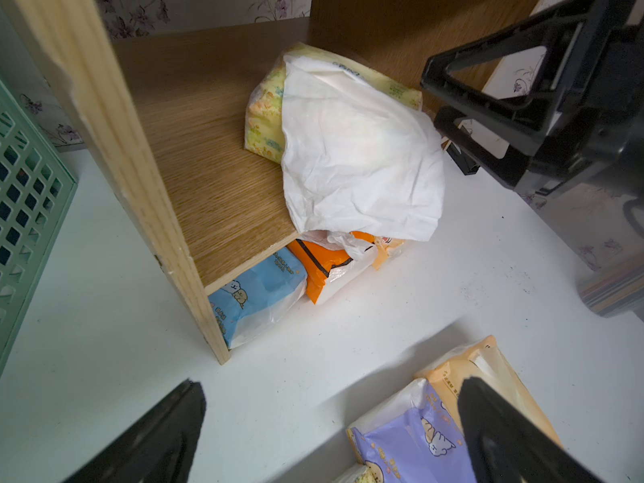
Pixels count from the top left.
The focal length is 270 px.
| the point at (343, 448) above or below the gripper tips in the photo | below |
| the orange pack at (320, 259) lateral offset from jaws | left by 1.3 centimeters |
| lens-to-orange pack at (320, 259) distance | 27.7 centimeters |
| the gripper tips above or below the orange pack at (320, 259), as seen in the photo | below |
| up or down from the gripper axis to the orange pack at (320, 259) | down |
